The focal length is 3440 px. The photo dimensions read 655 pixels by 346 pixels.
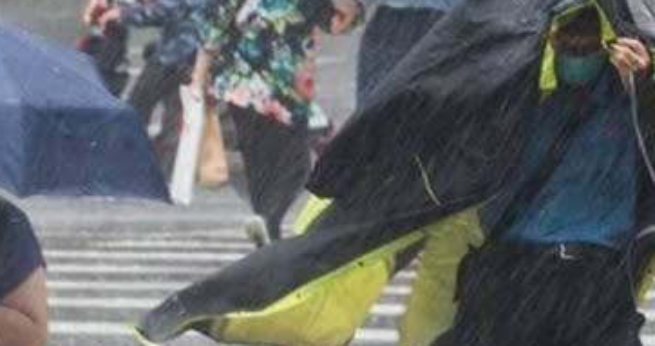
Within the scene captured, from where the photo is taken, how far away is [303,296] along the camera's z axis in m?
7.44

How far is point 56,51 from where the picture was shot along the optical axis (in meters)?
6.21

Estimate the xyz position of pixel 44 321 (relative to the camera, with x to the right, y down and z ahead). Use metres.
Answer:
(-0.50, 0.26, 6.15)

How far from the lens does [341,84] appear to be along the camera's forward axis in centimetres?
2563

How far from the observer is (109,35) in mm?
19356

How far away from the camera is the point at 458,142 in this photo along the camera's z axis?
740cm

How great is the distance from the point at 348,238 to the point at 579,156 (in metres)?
0.55

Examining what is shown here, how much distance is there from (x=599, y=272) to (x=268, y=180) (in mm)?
7411

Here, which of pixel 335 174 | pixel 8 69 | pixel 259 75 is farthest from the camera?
pixel 259 75

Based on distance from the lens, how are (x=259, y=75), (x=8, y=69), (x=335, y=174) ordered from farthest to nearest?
(x=259, y=75) → (x=335, y=174) → (x=8, y=69)

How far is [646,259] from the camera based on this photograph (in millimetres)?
7738

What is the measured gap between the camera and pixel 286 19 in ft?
47.7

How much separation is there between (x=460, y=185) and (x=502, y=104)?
197 mm

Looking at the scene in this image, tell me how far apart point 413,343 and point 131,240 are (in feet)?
29.1

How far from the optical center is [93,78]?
6200mm

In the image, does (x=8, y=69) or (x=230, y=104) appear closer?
(x=8, y=69)

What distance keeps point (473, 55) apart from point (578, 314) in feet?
2.02

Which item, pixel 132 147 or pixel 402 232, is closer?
pixel 132 147

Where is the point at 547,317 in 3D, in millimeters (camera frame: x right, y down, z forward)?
(481, 317, 7534)

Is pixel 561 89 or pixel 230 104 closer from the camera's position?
pixel 561 89

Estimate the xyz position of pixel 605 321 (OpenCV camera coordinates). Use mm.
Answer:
(610, 326, 7557)

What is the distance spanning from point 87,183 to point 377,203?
159cm

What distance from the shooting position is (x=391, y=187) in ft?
24.5
